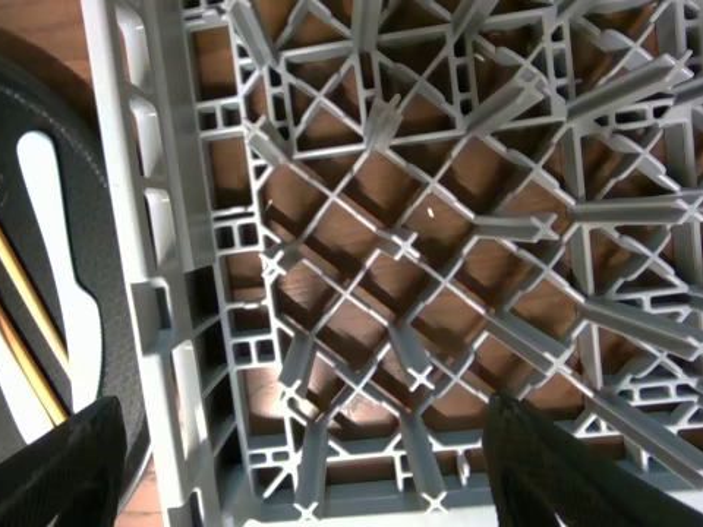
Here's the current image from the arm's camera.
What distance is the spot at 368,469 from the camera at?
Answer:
~29.1 cm.
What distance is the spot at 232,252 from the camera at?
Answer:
~26.4 cm.
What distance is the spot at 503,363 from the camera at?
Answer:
~28.6 cm.
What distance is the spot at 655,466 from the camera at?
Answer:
~28.0 cm.
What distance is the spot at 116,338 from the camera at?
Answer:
~27.8 cm.
